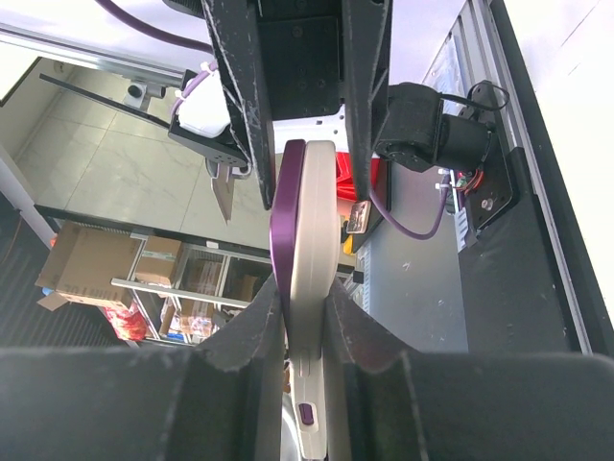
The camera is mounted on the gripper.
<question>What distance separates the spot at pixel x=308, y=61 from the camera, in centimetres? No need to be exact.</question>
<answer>about 19 cm</answer>
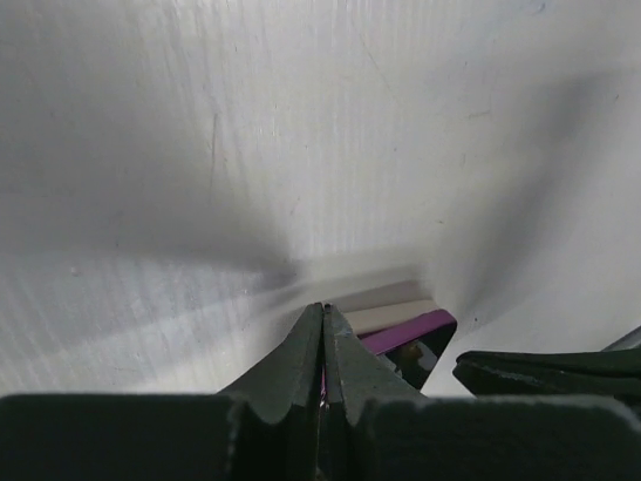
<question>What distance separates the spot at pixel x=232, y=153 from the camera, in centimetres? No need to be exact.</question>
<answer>about 12 cm</answer>
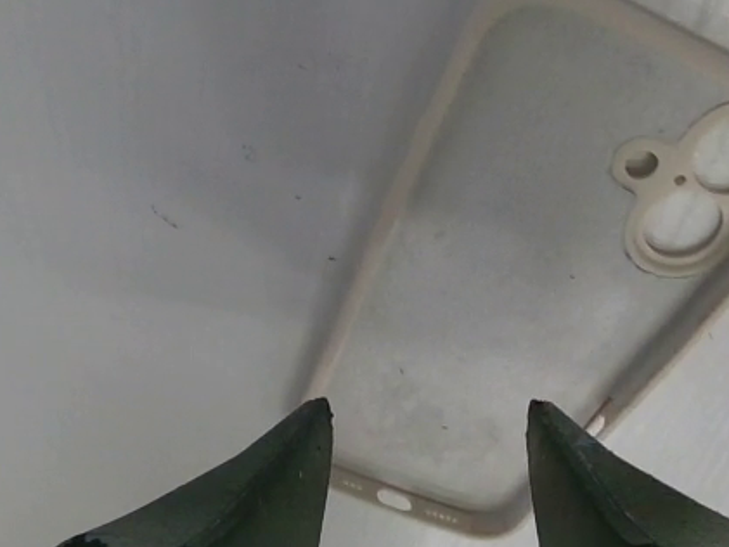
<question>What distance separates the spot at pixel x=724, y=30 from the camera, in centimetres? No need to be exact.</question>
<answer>about 12 cm</answer>
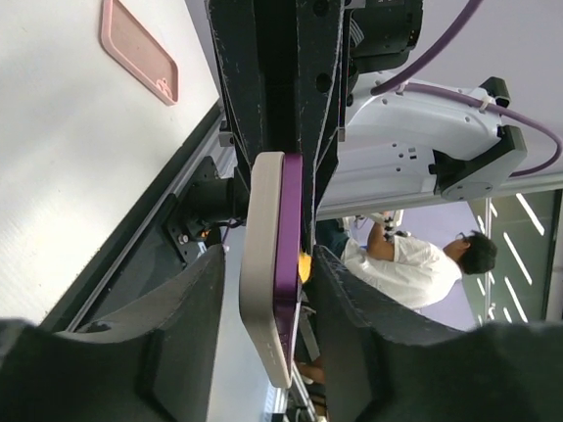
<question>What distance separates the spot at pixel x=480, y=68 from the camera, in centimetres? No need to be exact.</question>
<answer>about 68 cm</answer>
